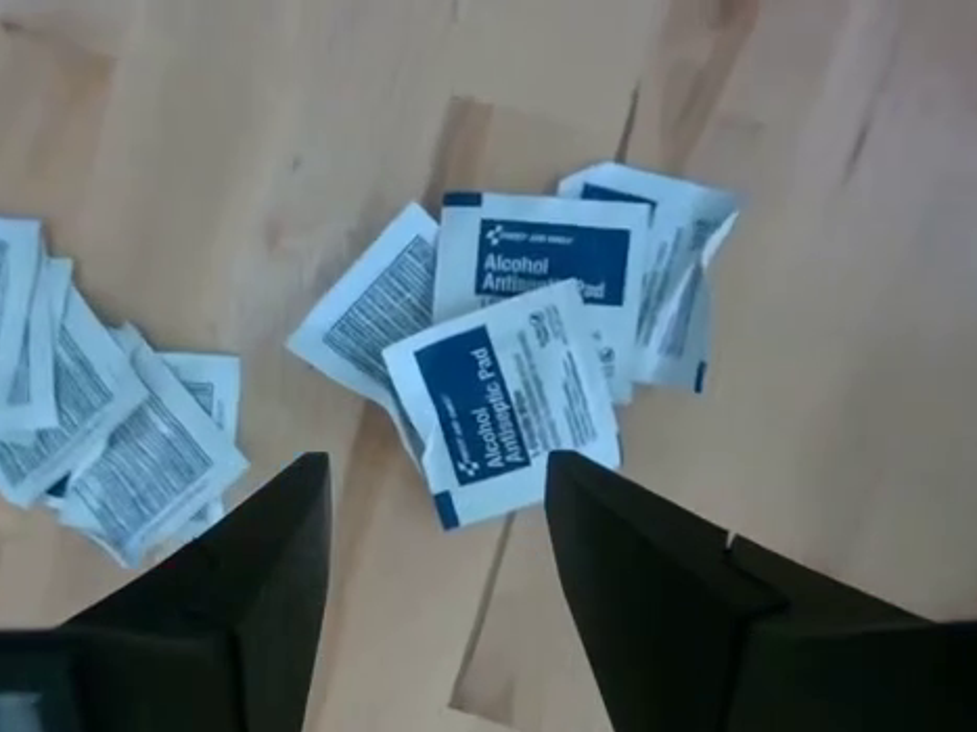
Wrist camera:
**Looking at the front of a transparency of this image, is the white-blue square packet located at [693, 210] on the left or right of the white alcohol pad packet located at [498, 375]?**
right

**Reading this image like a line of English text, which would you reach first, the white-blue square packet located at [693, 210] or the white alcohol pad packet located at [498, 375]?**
the white alcohol pad packet

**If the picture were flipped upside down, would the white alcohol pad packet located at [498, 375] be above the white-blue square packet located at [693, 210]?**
yes

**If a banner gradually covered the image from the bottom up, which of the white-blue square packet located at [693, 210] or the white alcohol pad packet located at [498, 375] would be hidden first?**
the white alcohol pad packet

